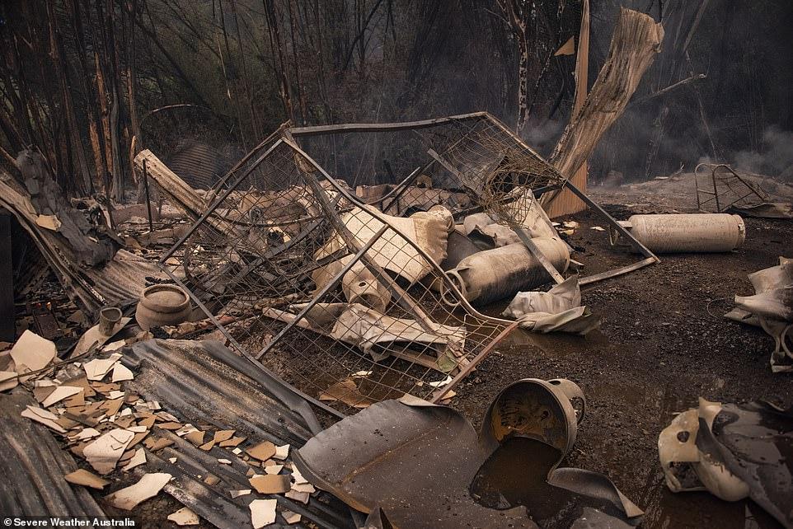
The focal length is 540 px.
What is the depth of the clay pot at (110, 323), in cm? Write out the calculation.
Edge pixels: (109, 306), (109, 336)
Real size ~ 21.2 cm
Size in pixels = 336 - 306 = 30 px
Depth = focal length * real size / size in pixels = 540 * 21.2 / 30 = 381.6 cm
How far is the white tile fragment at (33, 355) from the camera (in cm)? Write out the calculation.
Edge pixels: (10, 352), (57, 352)
Real size ~ 30.7 cm
Size in pixels = 57 - 10 = 47 px
Depth = focal length * real size / size in pixels = 540 * 30.7 / 47 = 352.7 cm
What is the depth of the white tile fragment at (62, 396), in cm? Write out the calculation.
Edge pixels: (42, 405), (82, 387)
Real size ~ 24.0 cm
Size in pixels = sqrt((82 - 42)**2 + (405 - 387)**2) = 44 px
Depth = focal length * real size / size in pixels = 540 * 24.0 / 44 = 294.5 cm
